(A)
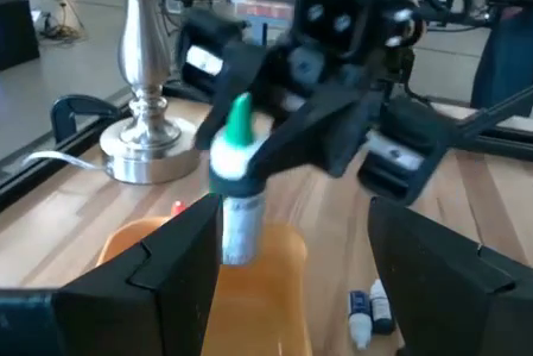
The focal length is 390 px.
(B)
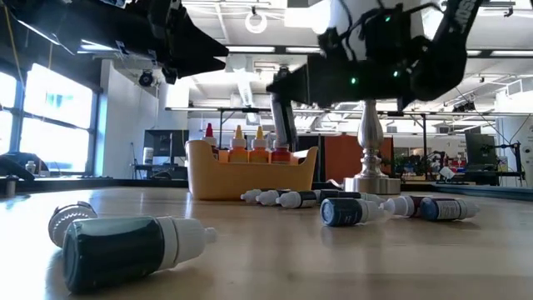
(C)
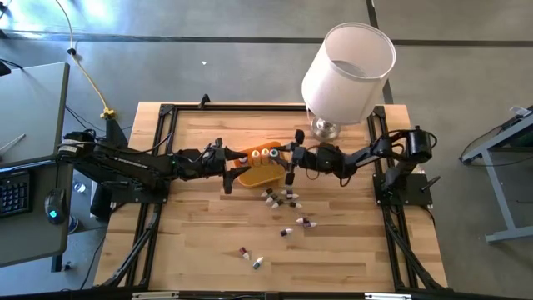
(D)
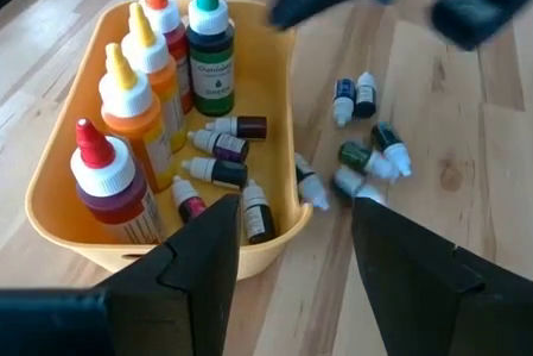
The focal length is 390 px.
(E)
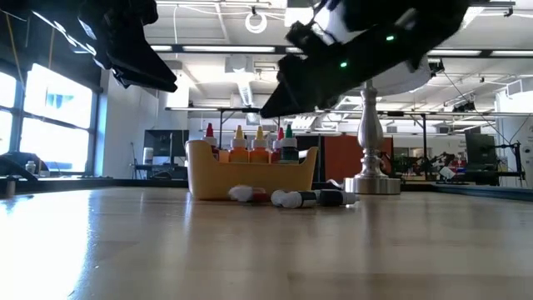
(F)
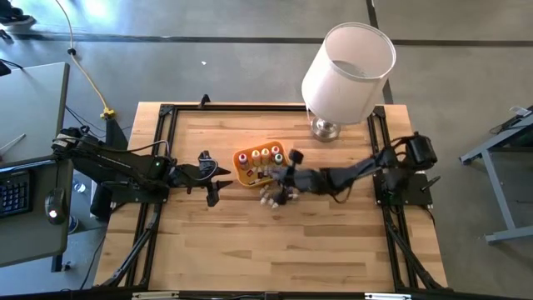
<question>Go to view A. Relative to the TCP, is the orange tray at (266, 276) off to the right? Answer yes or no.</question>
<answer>No</answer>
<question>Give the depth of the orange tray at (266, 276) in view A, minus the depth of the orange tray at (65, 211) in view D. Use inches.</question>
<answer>4.6 inches</answer>
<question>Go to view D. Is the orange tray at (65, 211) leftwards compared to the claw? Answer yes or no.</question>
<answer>Yes</answer>
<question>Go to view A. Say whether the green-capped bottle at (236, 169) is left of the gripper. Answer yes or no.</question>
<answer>Yes</answer>
